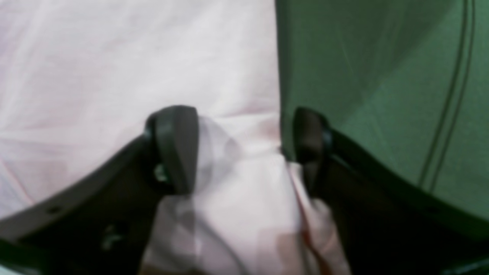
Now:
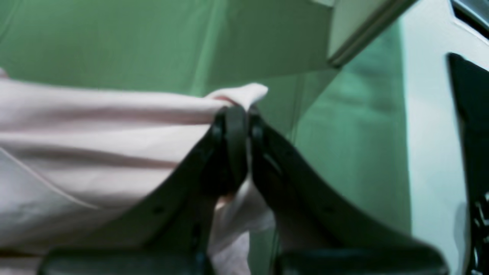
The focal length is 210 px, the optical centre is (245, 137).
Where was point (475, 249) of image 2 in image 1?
out of view
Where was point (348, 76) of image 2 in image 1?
out of view
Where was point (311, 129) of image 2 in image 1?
out of view
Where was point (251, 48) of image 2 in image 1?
out of view
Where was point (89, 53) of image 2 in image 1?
out of view
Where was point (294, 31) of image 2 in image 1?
out of view
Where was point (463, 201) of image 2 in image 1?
out of view
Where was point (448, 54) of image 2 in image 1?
out of view
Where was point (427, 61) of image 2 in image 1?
out of view
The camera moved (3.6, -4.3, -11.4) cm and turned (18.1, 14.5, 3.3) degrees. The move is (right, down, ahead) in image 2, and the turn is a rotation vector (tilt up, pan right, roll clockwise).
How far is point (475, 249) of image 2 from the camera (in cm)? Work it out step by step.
Match in image 1: out of view, so can't triangulate
Estimated depth ≈ 27.8 cm
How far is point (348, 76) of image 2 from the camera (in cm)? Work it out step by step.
Match in image 1: out of view, so can't triangulate
Estimated depth ≈ 31.3 cm
